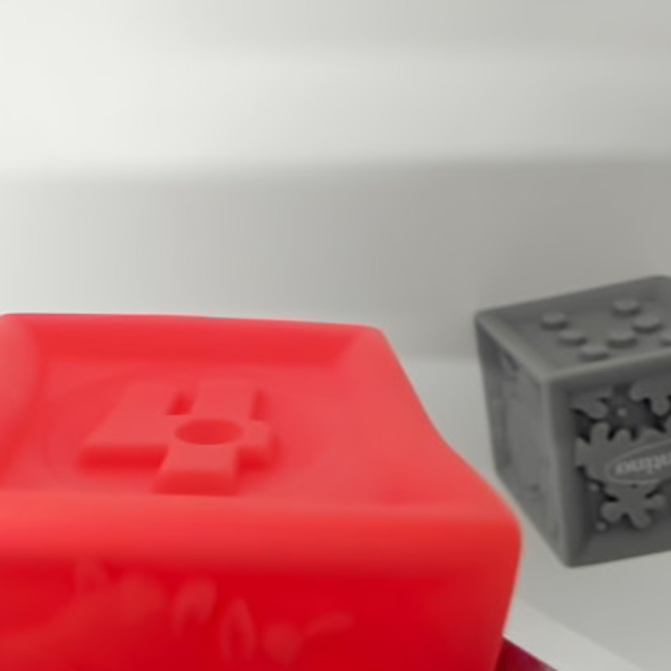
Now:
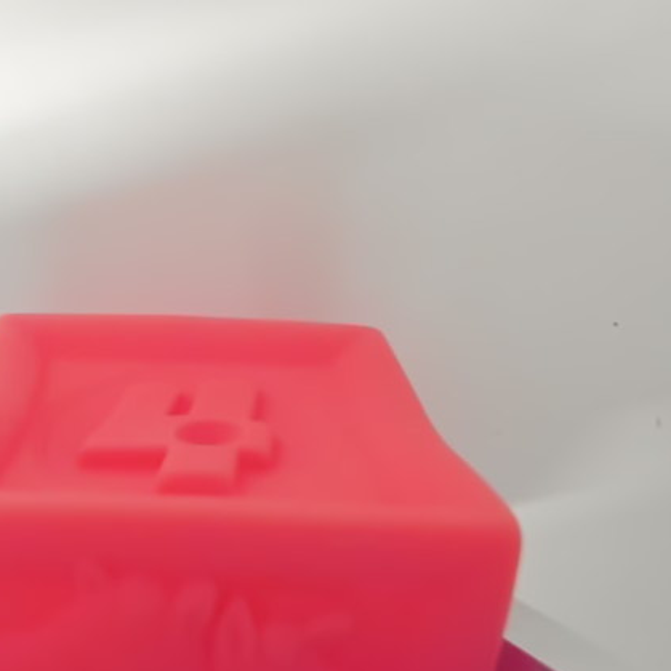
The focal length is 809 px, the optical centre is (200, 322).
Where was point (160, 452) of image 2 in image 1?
moved
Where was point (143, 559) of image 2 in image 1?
moved
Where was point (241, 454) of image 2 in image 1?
moved
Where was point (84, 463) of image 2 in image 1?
moved
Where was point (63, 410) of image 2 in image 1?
moved
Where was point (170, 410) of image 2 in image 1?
moved
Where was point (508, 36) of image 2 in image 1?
out of view
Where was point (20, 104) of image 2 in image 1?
out of view
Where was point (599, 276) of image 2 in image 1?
out of view
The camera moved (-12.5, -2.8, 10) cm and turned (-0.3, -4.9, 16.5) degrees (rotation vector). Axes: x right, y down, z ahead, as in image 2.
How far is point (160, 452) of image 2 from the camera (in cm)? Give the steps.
In image 1: it moved, so can't triangulate
Depth ~ 8.2 cm
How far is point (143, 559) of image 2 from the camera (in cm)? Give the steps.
In image 1: it moved, so can't triangulate
Depth ~ 7.2 cm
